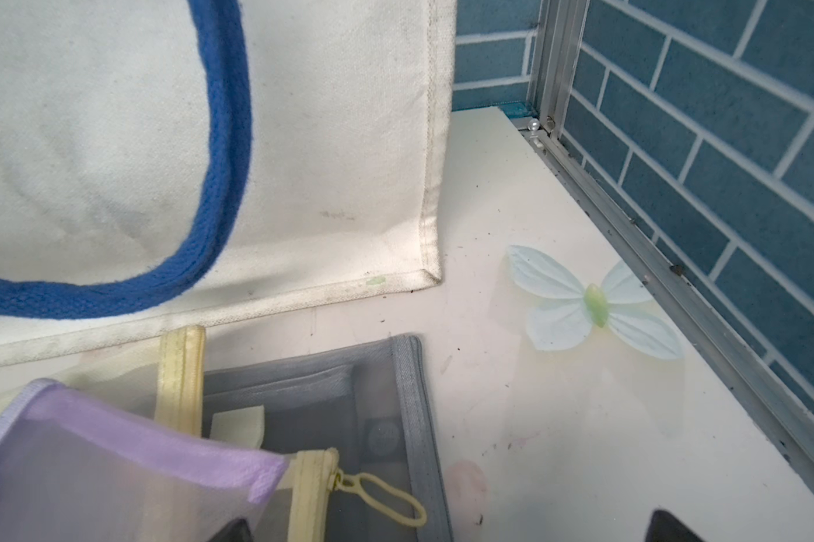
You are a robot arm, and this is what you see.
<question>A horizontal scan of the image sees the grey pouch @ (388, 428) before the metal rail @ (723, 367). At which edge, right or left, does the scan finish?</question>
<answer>right</answer>
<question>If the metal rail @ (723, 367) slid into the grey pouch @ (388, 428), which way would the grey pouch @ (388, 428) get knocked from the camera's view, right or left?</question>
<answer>left</answer>
